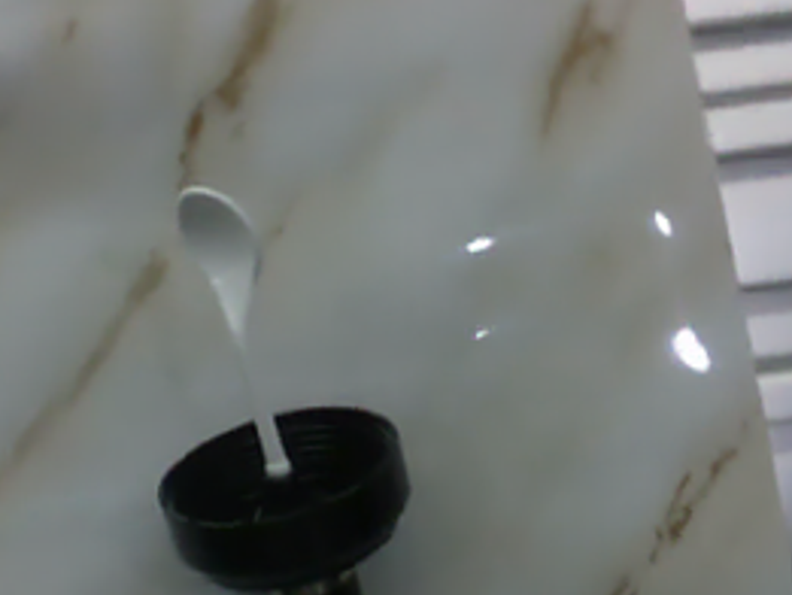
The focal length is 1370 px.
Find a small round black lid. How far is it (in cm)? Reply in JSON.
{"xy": [268, 532], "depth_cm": 33.4}
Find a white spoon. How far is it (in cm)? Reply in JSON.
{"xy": [220, 241], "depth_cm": 34.2}
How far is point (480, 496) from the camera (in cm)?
39.7
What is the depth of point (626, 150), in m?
0.410
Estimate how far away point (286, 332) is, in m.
0.401
